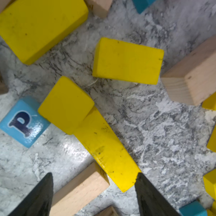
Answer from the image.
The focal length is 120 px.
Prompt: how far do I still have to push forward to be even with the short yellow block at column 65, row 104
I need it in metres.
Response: 0.013 metres

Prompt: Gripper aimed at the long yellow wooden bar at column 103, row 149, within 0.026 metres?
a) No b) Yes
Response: b)

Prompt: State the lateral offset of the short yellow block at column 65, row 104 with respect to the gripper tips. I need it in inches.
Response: Left 0.7 inches

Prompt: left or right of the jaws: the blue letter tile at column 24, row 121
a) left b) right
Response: a)

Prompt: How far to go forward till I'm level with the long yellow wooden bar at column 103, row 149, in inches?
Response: 0.9 inches

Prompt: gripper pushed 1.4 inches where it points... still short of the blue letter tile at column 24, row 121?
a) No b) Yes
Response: a)

